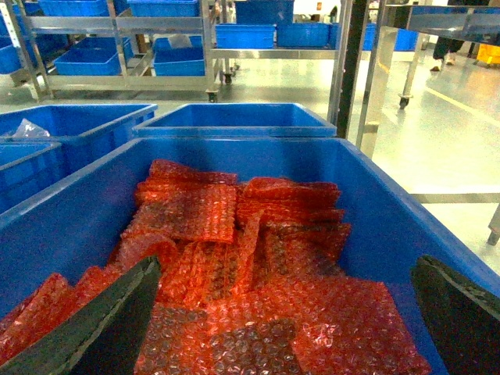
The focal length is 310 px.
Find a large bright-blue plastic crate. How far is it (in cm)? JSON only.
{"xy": [245, 119], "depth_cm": 95.5}
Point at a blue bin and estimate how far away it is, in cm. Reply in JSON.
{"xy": [32, 167], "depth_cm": 42.8}
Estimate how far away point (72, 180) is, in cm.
32.0
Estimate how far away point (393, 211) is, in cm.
28.6
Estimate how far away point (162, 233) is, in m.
0.363
